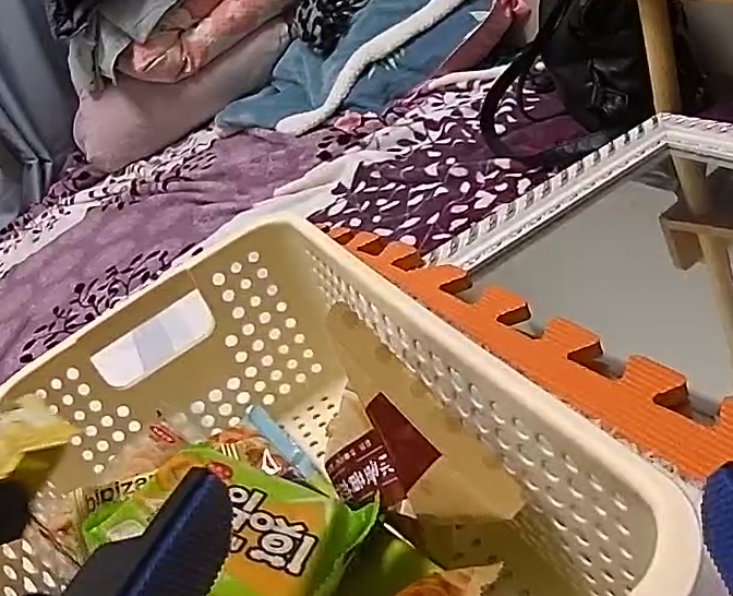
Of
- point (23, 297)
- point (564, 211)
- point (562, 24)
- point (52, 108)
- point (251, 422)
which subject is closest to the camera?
point (251, 422)

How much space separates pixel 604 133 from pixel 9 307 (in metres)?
0.975

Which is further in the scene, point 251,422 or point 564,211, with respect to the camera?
point 564,211

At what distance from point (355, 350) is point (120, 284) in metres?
0.810

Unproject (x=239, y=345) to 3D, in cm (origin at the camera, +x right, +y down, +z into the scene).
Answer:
(-6.9, 2.5, 36.0)

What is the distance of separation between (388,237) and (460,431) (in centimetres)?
55.3

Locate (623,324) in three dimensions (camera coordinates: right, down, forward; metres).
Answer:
(0.146, 0.016, 0.363)

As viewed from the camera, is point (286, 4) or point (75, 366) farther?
point (286, 4)

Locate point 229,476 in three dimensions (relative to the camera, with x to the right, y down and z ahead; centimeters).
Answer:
(-4.4, 5.6, 20.6)

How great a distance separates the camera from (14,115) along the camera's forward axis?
1.456 meters

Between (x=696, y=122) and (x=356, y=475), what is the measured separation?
453 millimetres

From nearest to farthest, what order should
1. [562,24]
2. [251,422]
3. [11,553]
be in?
[11,553], [251,422], [562,24]

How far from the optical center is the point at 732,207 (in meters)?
0.409

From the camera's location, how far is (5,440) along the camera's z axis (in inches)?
7.70

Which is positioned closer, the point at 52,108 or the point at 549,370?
the point at 549,370

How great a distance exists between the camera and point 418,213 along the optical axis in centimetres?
76.0

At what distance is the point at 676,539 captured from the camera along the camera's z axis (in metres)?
0.119

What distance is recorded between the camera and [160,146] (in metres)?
1.415

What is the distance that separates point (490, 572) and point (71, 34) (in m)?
1.388

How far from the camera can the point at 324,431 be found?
0.354 m

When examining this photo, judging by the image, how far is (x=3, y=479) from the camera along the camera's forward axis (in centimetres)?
17.6

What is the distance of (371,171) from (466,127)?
0.525ft

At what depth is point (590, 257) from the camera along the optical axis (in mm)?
430
